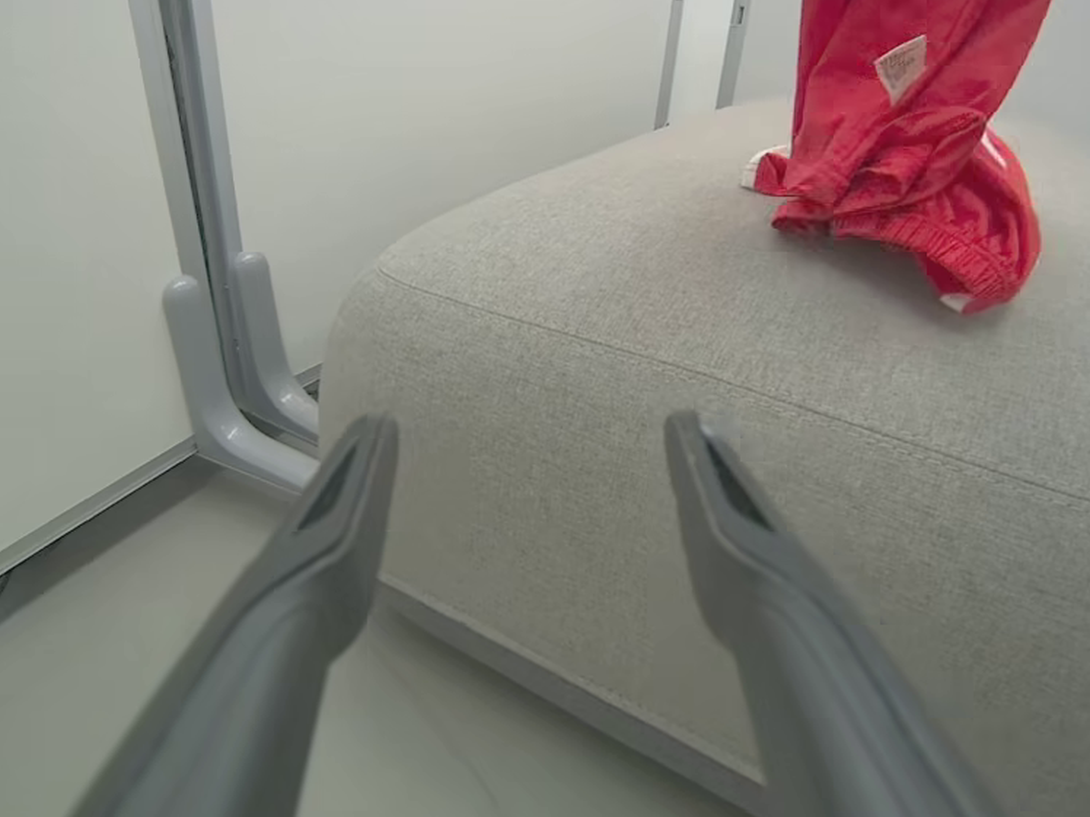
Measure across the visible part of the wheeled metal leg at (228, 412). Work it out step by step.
Physical size ~ 18.6 cm
Opposite edges: (166, 315), (275, 486)
Apparent size = sqrt((275 - 166)**2 + (486 - 315)**2) = 203 px
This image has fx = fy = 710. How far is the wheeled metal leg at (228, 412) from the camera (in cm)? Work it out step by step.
Depth = focal length * physical size / apparent size = 710 * 18.6 / 203 = 65.1 cm
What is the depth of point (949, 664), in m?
0.30
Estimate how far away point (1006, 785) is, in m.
0.31
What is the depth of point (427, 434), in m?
0.42
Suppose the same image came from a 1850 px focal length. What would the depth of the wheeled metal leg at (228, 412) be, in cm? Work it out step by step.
Depth = focal length * physical size / apparent size = 1850 * 18.6 / 203 = 169.5 cm
